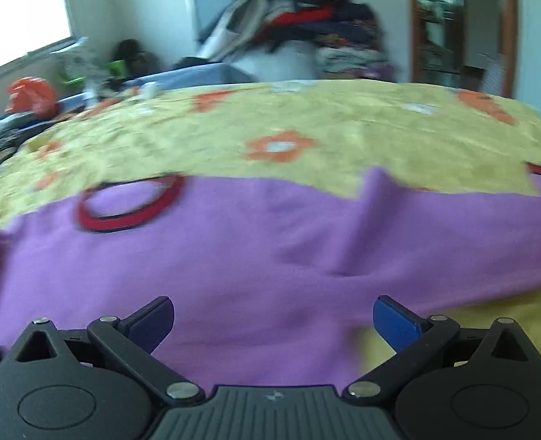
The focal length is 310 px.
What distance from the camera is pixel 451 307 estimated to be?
183 mm

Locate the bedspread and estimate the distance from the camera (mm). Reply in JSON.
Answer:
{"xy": [319, 127], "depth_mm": 453}

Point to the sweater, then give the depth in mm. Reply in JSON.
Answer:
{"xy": [236, 248], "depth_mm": 267}

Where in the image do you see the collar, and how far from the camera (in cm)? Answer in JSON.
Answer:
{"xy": [128, 206], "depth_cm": 34.0}

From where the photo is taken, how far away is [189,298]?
0.230m

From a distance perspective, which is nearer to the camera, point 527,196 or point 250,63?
point 527,196

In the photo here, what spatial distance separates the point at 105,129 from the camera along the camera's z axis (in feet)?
2.072

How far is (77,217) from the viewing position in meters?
0.351

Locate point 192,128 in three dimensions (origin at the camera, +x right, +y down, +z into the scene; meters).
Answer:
(-0.141, -0.165, 0.532)

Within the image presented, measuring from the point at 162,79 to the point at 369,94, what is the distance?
804mm

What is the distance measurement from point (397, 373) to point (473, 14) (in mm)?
3500

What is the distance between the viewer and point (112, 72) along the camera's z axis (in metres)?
2.243

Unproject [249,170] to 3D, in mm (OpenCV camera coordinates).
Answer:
(-26, -61, 380)

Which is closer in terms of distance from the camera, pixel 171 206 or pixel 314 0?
pixel 171 206

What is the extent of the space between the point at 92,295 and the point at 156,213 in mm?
118

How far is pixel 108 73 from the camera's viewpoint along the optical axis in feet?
7.199

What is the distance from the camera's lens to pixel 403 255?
220 mm

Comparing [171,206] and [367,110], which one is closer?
[171,206]

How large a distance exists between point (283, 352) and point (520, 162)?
392 millimetres

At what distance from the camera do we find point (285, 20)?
1629 mm
